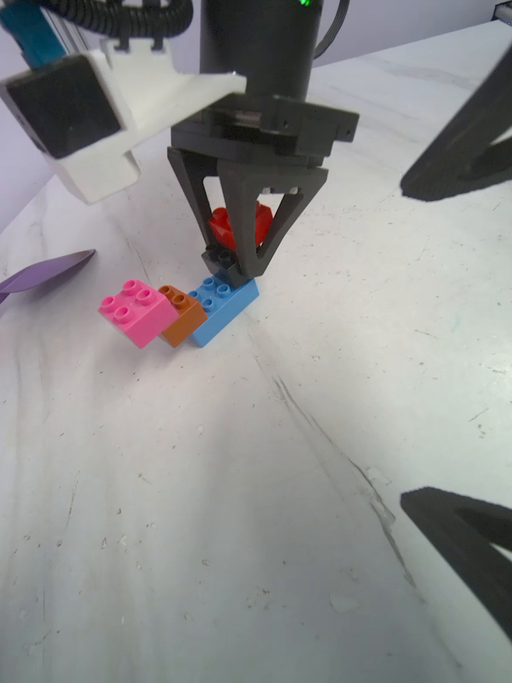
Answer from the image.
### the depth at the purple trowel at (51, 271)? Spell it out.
Twenty-nine centimetres

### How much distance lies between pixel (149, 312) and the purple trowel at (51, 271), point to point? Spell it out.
Eighteen centimetres

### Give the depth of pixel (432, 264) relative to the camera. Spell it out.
Twenty-two centimetres

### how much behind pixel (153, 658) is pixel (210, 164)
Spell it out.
Seven centimetres

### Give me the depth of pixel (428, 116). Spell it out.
Thirty-five centimetres

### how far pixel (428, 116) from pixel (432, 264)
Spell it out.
Twenty-five centimetres

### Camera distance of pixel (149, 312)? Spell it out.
Seventeen centimetres

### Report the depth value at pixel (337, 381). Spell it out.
Nineteen centimetres

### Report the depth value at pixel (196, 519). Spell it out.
Sixteen centimetres

